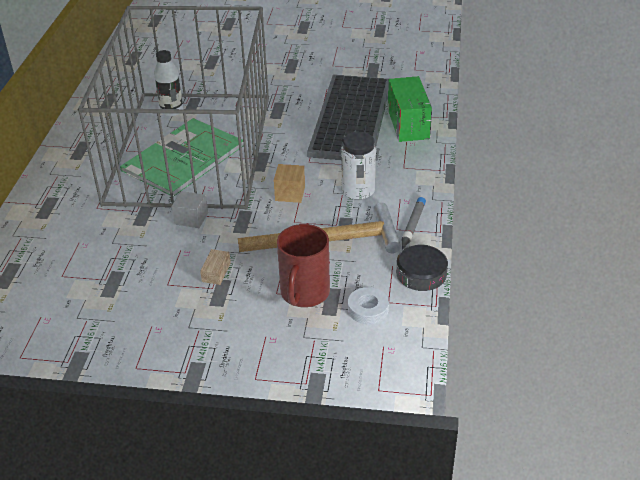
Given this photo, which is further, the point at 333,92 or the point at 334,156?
the point at 333,92

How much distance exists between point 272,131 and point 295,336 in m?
0.579

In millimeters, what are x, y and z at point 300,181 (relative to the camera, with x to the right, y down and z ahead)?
(-36, -107, 1656)

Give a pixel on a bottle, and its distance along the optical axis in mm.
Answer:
(167, 83), 1868 mm

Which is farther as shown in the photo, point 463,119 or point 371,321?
point 463,119

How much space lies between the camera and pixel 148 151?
180.1cm

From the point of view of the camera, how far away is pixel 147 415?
1.160 m

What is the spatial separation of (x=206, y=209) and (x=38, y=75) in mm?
477

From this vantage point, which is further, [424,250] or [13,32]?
[13,32]

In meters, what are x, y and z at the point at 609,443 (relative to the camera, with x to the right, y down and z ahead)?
(0.636, 0.447, 1.994)

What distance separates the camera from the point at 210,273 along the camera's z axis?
1509 mm

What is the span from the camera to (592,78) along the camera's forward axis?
315.0 centimetres

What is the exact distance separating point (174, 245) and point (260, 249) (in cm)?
15.5

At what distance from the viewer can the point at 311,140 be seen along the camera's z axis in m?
1.815

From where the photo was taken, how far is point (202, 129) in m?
1.856

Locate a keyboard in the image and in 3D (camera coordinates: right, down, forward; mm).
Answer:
[348, 113], at (59, -262, 1881)

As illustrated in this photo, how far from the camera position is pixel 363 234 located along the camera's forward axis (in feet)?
5.224

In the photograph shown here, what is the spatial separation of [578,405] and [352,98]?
2.852 feet

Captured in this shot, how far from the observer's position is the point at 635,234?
2.521 m
